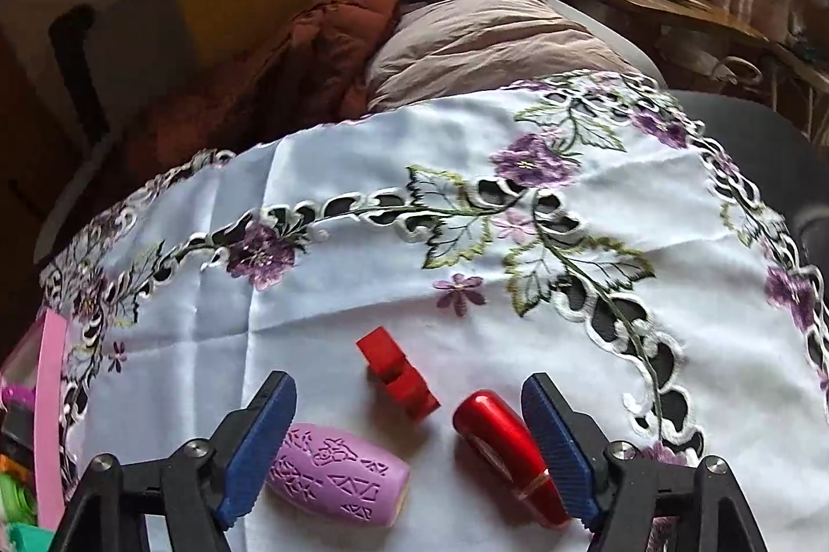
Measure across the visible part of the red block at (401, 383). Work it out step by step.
Real span ≈ 4.6 cm
Edge pixels: (365, 335), (426, 416)
Apparent span = √((426 − 365)² + (416 − 335)²) = 101 px
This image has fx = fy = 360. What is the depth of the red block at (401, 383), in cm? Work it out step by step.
Distance = focal length × real span / apparent span = 360 × 4.6 / 101 = 16.4 cm
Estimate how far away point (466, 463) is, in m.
0.15
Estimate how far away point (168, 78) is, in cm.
64.8
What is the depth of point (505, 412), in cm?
14.0
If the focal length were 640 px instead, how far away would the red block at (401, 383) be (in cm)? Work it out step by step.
Distance = focal length × real span / apparent span = 640 × 4.6 / 101 = 29.1 cm
